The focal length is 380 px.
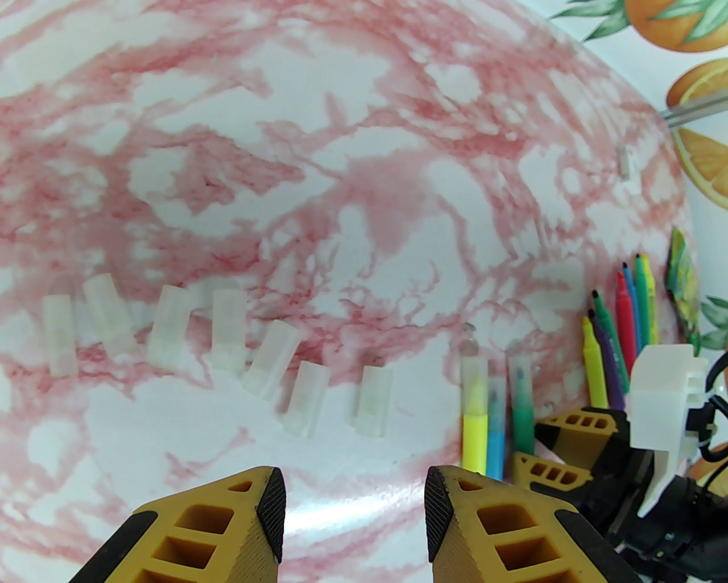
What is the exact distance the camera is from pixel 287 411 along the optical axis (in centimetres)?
18.1

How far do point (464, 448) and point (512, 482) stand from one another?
5.9 cm

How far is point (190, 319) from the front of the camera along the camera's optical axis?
0.545 ft

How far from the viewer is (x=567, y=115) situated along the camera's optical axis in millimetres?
301

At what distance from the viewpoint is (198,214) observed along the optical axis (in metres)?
0.171

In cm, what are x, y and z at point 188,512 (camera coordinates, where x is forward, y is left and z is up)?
(6.5, 3.4, -4.6)

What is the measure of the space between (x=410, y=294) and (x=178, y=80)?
177mm

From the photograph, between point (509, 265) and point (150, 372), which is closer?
point (150, 372)

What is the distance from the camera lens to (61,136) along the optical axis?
0.140 m

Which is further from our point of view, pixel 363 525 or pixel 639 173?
pixel 639 173

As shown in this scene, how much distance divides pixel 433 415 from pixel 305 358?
0.276 ft

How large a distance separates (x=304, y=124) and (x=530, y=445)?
0.248 meters

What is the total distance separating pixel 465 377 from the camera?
0.221 metres

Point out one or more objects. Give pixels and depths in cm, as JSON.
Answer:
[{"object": "capped pens", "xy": [474, 421], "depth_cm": 21.2}]

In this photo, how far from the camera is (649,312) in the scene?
0.315 metres

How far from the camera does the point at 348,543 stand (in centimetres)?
18.7

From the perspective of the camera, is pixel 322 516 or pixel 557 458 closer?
pixel 322 516

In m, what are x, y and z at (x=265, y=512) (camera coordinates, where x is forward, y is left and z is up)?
(0.073, 0.019, -0.048)
